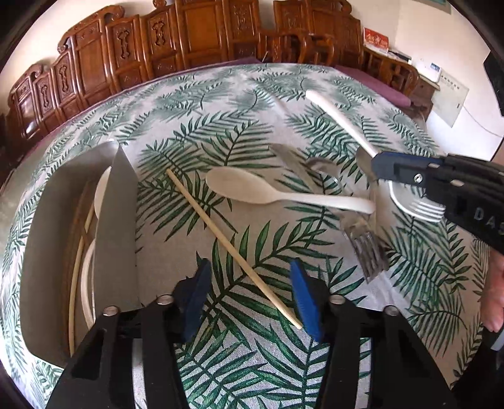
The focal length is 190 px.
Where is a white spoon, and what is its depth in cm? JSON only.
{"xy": [283, 193], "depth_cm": 17.1}
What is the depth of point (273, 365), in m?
0.10
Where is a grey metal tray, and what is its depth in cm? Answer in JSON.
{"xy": [113, 220], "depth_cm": 11.9}
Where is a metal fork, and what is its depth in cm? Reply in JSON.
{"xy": [369, 249], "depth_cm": 14.0}
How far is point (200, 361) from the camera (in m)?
0.10
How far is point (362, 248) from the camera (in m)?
0.14
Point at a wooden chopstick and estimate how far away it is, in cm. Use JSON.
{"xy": [233, 249], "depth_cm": 14.3}
